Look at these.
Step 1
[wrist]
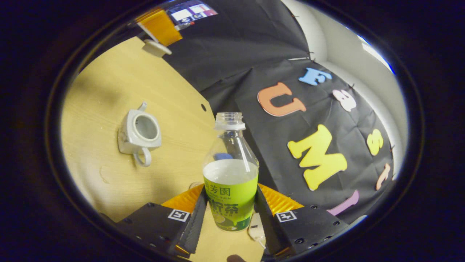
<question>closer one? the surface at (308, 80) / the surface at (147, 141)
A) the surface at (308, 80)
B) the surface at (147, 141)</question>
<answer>B)</answer>
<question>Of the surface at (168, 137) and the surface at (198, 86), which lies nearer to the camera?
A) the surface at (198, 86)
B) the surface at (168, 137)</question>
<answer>B)</answer>
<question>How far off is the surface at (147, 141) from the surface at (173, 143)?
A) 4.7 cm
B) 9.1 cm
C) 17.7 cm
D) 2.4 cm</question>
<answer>C)</answer>
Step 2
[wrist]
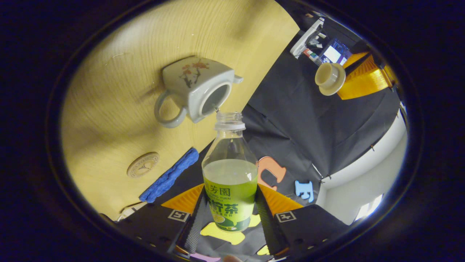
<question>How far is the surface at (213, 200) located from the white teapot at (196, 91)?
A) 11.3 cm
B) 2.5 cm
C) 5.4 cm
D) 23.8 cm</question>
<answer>A)</answer>
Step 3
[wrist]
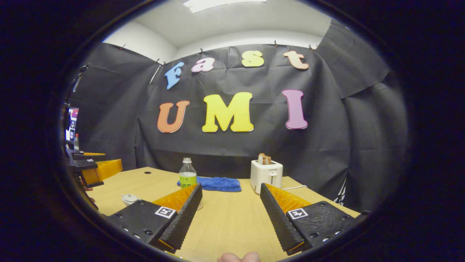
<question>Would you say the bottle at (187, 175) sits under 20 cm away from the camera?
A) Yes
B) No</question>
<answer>B)</answer>
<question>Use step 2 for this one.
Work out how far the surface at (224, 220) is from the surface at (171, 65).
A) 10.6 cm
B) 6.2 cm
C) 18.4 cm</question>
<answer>C)</answer>
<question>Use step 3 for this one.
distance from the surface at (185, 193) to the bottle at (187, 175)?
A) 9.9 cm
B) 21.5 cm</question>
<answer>B)</answer>
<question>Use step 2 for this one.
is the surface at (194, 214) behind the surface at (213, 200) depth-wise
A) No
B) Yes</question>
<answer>A)</answer>
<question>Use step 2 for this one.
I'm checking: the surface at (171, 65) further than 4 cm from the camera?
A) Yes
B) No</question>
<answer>A)</answer>
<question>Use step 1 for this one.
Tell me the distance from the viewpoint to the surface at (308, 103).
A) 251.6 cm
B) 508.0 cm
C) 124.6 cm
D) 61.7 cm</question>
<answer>D)</answer>
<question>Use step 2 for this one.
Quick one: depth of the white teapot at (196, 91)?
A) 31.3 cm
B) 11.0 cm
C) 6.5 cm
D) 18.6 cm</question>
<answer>C)</answer>
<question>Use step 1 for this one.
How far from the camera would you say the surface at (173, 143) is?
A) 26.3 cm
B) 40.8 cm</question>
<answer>A)</answer>
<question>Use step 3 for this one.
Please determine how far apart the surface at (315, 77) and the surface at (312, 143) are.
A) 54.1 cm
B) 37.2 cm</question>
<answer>A)</answer>
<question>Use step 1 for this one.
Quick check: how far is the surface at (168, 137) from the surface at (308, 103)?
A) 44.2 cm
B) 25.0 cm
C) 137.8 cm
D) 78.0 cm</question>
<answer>D)</answer>
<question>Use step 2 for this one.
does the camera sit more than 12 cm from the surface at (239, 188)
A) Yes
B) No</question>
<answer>B)</answer>
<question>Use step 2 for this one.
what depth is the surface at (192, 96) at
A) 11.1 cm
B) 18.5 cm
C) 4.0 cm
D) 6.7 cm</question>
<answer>D)</answer>
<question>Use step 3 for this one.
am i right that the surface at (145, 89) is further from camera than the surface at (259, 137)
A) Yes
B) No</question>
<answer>A)</answer>
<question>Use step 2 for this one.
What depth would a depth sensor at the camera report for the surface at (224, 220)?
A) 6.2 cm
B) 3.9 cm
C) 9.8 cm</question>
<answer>C)</answer>
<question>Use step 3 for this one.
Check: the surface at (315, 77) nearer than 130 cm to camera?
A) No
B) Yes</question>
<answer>B)</answer>
